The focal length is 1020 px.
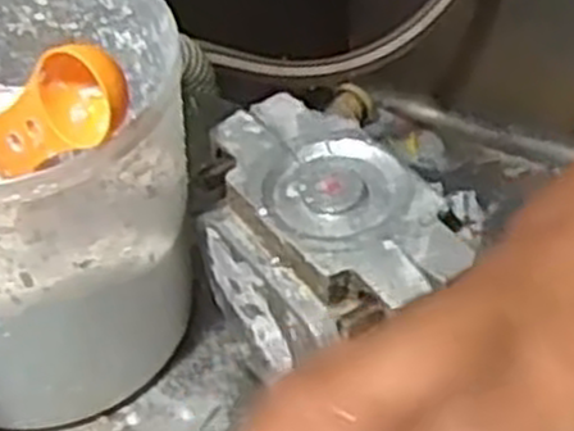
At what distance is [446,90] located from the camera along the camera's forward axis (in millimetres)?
1042

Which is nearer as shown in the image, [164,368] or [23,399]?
[23,399]

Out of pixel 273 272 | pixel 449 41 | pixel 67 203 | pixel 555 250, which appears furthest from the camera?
pixel 449 41

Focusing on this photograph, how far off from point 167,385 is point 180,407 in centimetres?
1.3

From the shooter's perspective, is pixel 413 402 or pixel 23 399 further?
pixel 23 399

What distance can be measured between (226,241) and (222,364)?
89mm

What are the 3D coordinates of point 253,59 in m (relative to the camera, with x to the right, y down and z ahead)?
(-0.025, -0.113, 0.744)

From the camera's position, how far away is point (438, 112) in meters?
1.055

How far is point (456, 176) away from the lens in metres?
1.009

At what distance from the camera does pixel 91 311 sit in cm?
40.8

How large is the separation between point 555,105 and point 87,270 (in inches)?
27.56

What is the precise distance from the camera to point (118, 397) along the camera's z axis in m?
0.460

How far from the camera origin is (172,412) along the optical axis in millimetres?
464

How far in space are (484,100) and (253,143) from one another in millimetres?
639

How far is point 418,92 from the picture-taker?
1.064 m

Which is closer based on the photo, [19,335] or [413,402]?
[413,402]

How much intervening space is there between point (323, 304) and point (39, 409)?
14.5 centimetres

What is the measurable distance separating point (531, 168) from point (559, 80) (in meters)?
0.088

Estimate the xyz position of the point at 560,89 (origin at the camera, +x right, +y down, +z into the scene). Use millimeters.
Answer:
(255, -118, 980)

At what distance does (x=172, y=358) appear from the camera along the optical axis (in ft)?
1.582

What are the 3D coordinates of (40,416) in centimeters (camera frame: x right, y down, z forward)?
(-11.0, 8.9, 44.7)

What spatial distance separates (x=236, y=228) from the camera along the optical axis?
0.415 m

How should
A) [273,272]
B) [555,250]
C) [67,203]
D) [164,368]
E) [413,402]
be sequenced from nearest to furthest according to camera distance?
[413,402] → [555,250] → [67,203] → [273,272] → [164,368]
